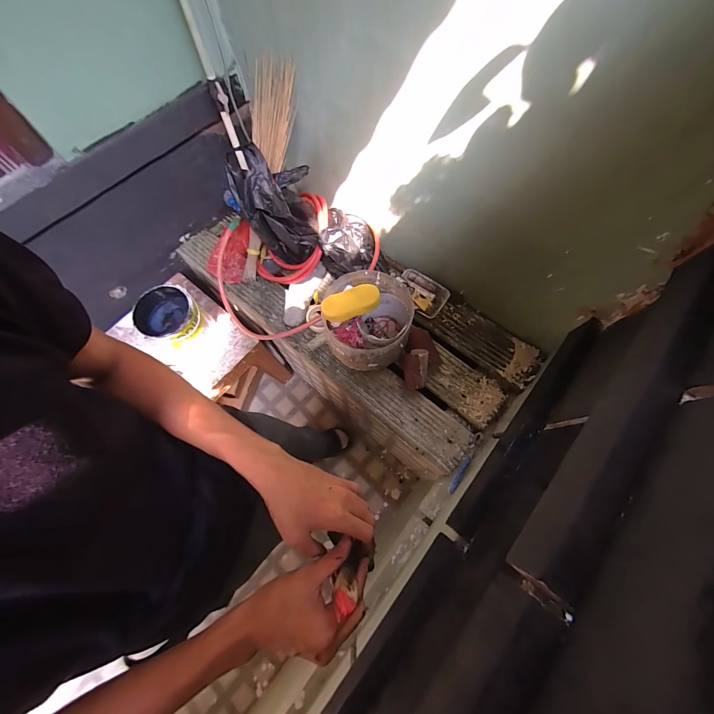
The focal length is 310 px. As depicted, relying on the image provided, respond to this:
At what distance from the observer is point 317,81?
823 millimetres

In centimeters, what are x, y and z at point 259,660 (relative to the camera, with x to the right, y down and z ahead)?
(-37.5, 116.2, 118.3)

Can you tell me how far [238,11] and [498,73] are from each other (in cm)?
66.3

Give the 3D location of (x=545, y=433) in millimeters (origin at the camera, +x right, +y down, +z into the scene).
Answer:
(383, 155, 629)

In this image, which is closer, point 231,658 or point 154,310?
point 231,658

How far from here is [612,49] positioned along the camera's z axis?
423 mm

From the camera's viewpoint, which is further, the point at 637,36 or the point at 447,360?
the point at 447,360

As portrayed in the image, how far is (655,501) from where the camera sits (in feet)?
1.010

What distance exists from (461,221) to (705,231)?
0.460m

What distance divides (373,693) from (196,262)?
4.086ft

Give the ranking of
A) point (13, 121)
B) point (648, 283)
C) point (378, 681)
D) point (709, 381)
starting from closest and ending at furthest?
point (709, 381)
point (378, 681)
point (648, 283)
point (13, 121)

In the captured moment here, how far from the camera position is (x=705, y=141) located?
16.77 inches

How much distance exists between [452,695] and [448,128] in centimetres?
88.9

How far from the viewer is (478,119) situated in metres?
0.596

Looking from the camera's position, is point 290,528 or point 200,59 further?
point 200,59

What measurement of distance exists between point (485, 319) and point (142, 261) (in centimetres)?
119.5

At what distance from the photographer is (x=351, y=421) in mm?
1431

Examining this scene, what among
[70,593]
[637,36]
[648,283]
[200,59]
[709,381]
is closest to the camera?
[70,593]

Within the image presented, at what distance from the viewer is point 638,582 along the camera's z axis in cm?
27.1

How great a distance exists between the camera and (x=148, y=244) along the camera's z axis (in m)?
1.068

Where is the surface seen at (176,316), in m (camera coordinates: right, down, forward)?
(-0.588, -0.131, 1.006)

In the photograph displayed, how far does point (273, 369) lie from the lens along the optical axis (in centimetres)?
132.6

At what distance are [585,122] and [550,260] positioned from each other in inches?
11.20
